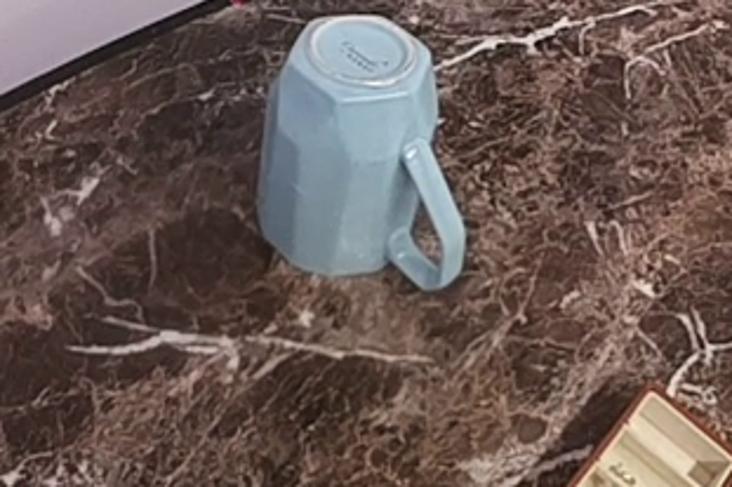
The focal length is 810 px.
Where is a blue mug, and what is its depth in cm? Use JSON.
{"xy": [351, 168], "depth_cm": 34.2}
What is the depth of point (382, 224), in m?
0.375
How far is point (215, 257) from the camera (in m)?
0.399
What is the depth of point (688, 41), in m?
0.573
